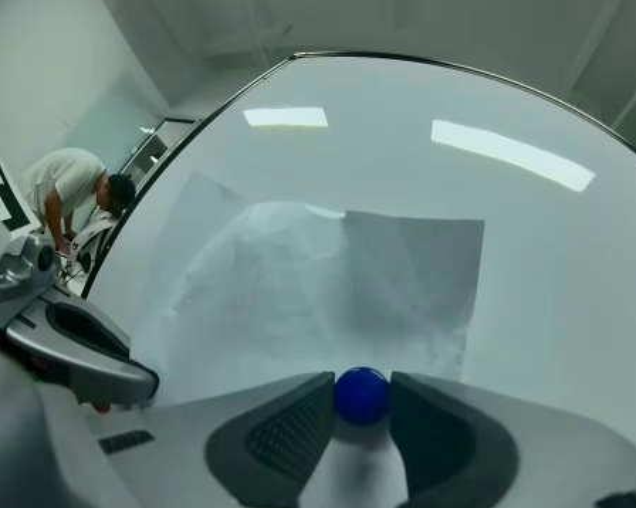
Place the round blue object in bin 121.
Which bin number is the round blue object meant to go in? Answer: Bin 121
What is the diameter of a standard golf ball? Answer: About 43 mm
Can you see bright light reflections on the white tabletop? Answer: Yes, there are
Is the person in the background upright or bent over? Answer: Bent over
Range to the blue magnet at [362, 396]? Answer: 10.0 cm
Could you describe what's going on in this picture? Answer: A gripper with two dark jaws is holding a round blue object over a shiny white table with a thin, wrinkled sheet on it. Part of another robotic device is visible on the left. Behind it, a person in a light shirt is leaning over in a pale room.
